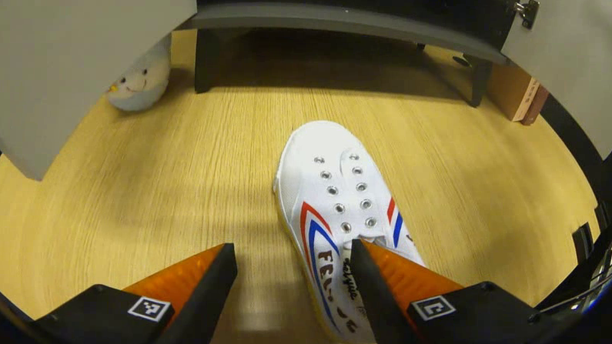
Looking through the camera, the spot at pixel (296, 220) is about 6.8 inches away.
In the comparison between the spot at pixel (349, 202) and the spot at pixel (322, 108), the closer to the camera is the spot at pixel (349, 202).
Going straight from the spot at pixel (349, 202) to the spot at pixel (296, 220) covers 1.6 inches.
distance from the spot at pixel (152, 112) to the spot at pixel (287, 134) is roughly 6.8 inches
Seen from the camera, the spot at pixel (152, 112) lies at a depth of 10.0 inches.
